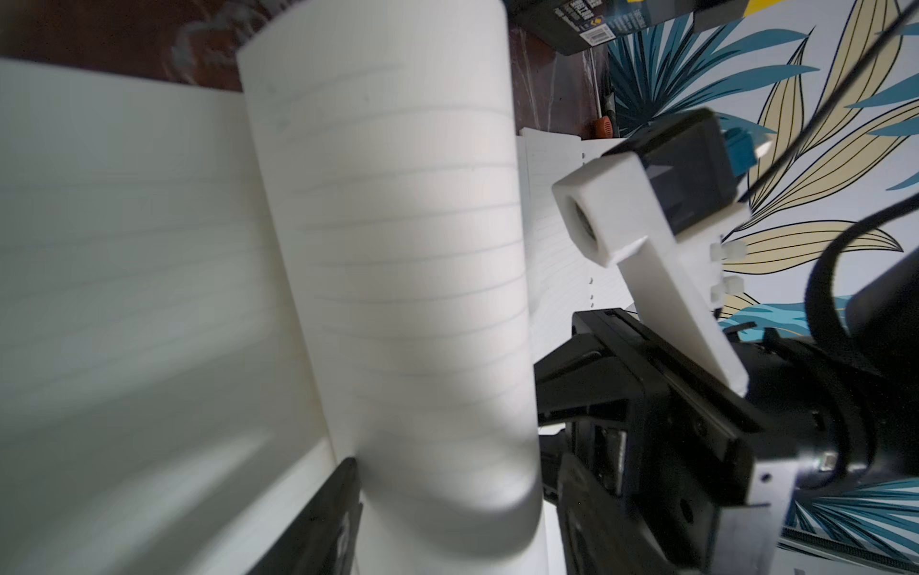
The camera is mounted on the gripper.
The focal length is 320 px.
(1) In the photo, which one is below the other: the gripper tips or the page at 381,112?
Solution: The gripper tips
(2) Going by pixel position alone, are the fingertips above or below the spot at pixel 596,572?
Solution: Above
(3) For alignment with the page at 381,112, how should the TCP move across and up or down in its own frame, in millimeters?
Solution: Left: 15 mm, up: 88 mm
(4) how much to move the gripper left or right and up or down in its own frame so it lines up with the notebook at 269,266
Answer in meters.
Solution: Left: 0.056 m, up: 0.050 m
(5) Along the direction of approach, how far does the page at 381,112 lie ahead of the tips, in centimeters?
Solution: Roughly 1.0 cm
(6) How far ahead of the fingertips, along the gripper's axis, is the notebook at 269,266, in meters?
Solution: Roughly 0.026 m
